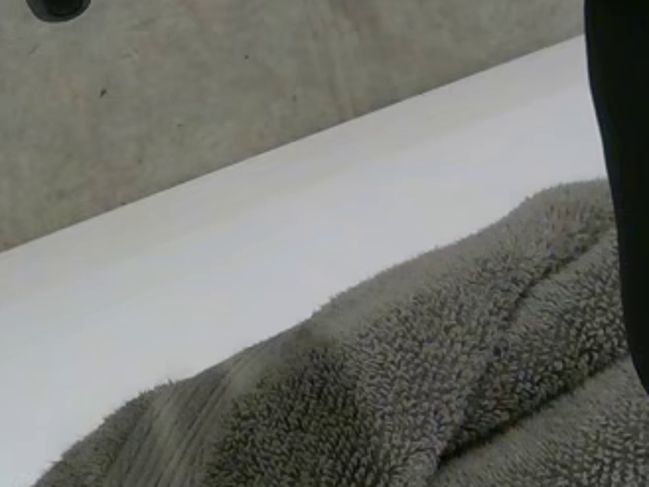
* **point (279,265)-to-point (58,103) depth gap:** 160 mm
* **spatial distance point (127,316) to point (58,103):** 260 mm
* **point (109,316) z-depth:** 500 mm
